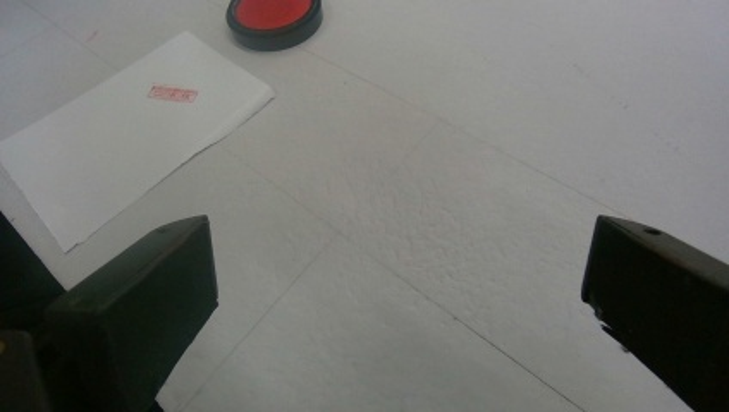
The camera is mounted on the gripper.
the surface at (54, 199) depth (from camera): 213 millimeters.
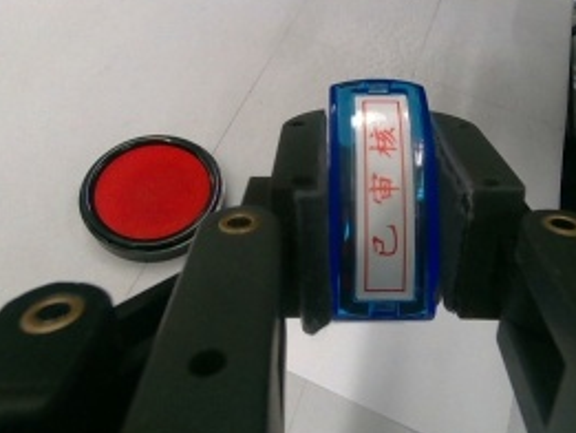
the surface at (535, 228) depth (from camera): 75 millimeters.
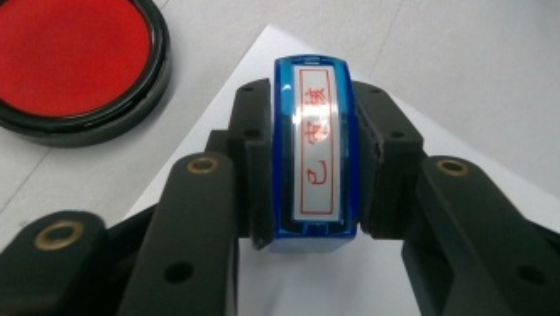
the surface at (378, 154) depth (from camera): 79 millimeters.
